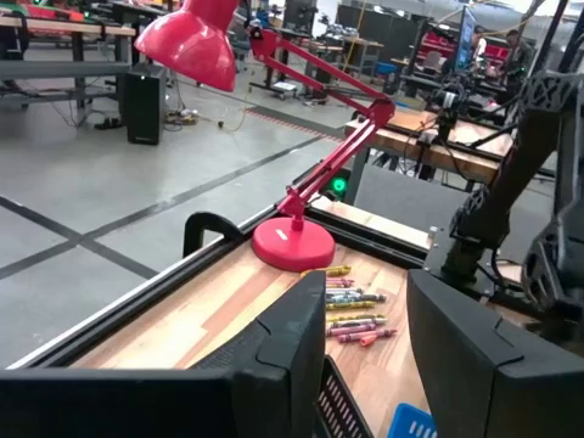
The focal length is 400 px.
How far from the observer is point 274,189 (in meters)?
3.279

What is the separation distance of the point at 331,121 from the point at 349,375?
5296mm

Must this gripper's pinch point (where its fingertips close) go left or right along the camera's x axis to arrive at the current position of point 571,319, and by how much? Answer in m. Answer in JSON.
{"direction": "right", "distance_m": 0.151}

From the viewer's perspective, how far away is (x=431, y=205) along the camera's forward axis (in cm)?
160.5

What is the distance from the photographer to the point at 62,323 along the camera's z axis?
1681 mm

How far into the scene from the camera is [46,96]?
3.744m

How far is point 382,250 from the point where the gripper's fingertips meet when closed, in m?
0.645

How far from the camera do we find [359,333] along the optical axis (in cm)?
53.7

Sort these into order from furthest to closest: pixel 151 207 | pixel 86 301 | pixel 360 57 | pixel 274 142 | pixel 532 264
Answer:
pixel 360 57 > pixel 274 142 > pixel 151 207 > pixel 86 301 > pixel 532 264

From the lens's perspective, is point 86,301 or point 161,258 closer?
point 86,301

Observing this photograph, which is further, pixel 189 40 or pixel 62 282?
pixel 62 282

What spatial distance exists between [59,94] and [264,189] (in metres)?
2.177

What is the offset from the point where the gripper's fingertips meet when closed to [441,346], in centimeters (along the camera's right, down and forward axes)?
(0.9, 0.6, -3.0)

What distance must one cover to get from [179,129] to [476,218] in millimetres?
4032

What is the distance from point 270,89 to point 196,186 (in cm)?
385.3

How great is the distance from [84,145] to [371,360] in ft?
11.732

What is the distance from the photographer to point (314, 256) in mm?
664

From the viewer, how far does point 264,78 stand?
6.505 metres

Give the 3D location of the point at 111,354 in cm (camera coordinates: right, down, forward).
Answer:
(-20.0, 15.2, 46.0)

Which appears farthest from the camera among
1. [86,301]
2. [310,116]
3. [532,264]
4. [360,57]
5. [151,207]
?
[310,116]

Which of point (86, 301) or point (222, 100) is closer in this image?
point (86, 301)

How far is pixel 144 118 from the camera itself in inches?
145.06

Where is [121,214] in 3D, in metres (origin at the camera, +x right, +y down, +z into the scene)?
(-1.049, -0.026, 2.557)

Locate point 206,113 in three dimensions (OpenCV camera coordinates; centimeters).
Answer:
(-102.8, -128.2, 493.8)

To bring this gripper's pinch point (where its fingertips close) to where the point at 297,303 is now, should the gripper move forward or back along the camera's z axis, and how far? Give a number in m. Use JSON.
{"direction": "back", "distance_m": 0.025}

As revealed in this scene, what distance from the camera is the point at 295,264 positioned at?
2.142 feet

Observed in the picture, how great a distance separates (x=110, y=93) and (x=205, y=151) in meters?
1.199
